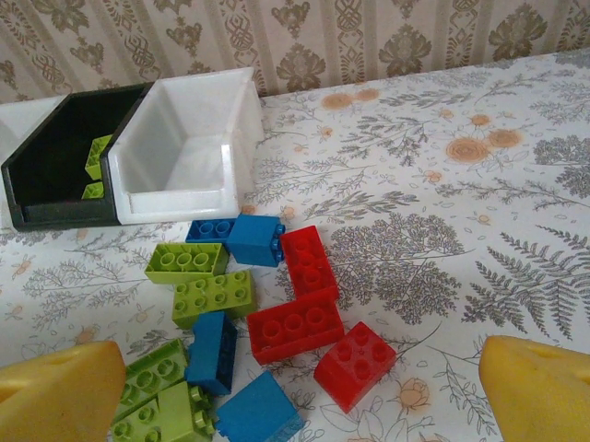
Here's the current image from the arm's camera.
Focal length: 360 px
Operator: Give me the range from the camera to the white rectangular open-top plastic bin at (181,156).
Robot: In this image, the depth of the white rectangular open-top plastic bin at (181,156) is roughly 18 inches.
Operator: Longest visible extent of the blue brick at (212,352)?
Robot: In the real world, the longest dimension of the blue brick at (212,352) is about 2 inches.
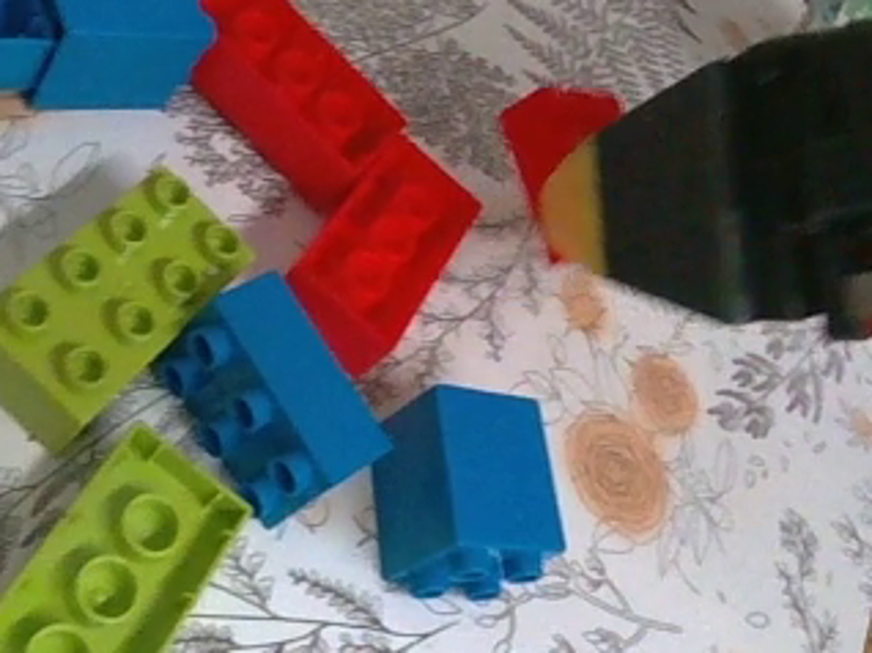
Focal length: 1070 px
Operator: Give me the range from the camera to the blue lego at (292,426).
Robot: In this image, the depth of the blue lego at (292,426) is roughly 9 inches.
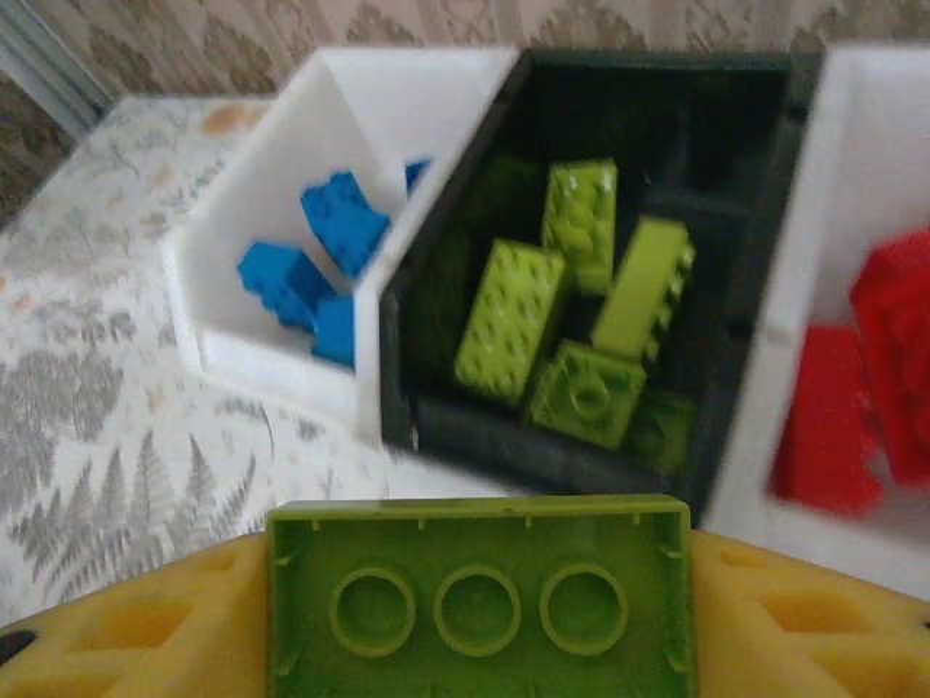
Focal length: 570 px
Operator: Give me the range from the camera to the studs-up lime lego at (579,218).
Robot: In this image, the depth of the studs-up lime lego at (579,218) is roughly 10 inches.
